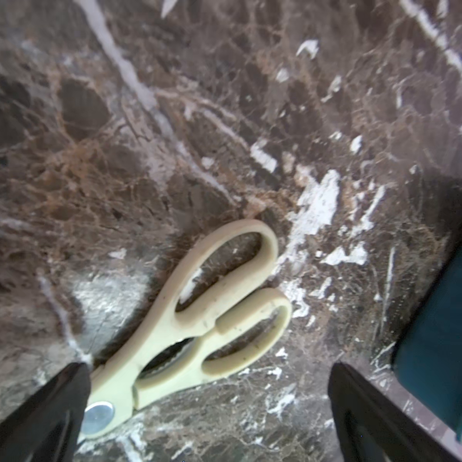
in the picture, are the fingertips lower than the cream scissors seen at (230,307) yes
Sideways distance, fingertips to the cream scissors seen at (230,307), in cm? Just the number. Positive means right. 1.2
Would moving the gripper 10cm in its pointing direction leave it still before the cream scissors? no
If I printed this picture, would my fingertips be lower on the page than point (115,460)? no
